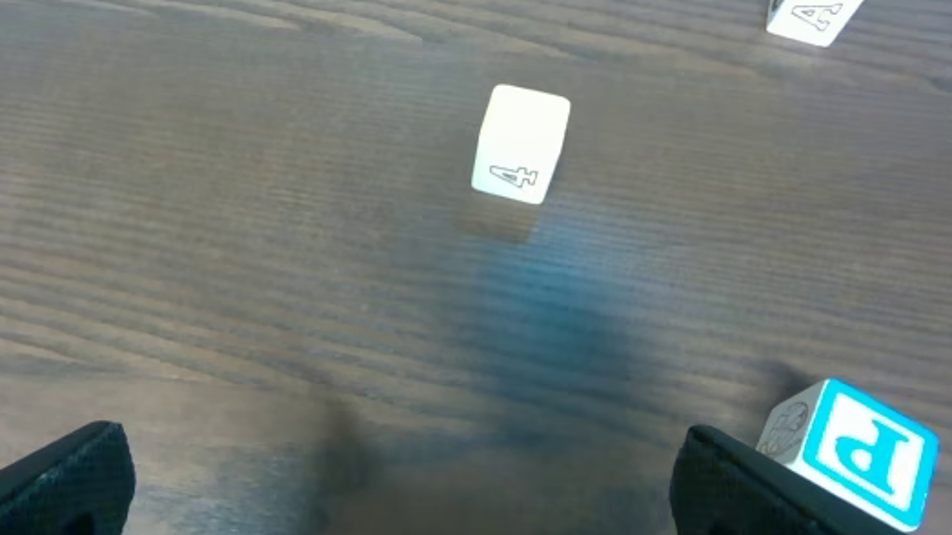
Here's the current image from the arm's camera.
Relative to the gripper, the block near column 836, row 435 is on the right.
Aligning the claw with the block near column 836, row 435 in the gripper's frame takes 11.9 centimetres to the right and 4.3 centimetres down.
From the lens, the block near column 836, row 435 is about 15.7 centimetres away.
